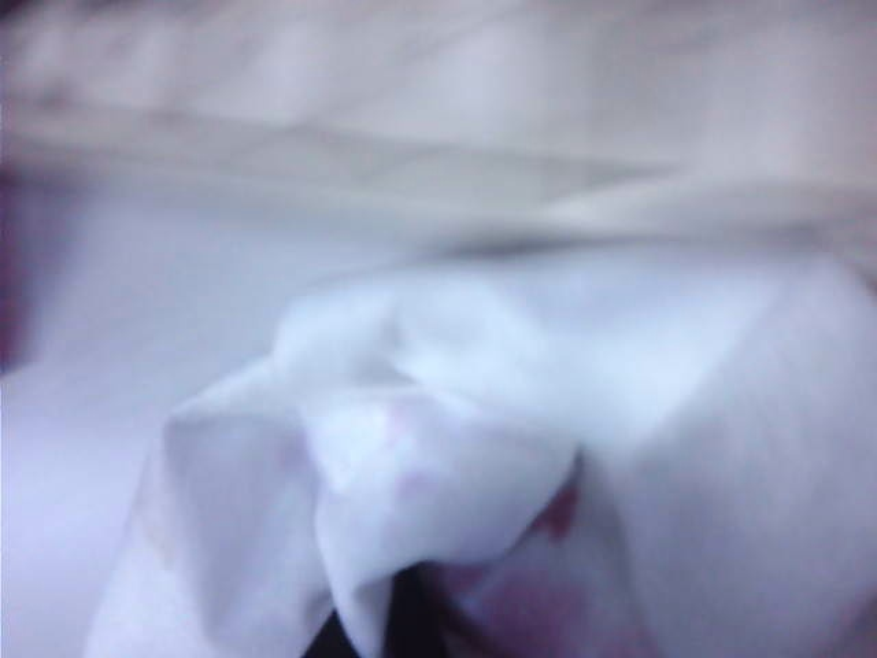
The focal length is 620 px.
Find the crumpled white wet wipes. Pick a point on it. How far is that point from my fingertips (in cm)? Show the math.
Where the fingertips would meet: pixel (388, 569), depth ≈ 9.6 cm
Crumpled white wet wipes: pixel (452, 413), depth ≈ 11.3 cm
Forward = object depth − fingertip depth = 11.3 − 9.6 = 1.7 cm
Right of the fingertips ≈ 1.0 cm
Down from the fingertips ≈ -2.2 cm
Straight-line distance = √(forward² + right² + down²) = √(1.7² + 1.0² + (-2.2)²) = 3.0 cm
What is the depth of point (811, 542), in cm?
10.7
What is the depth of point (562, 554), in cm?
11.0
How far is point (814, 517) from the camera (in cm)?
10.7
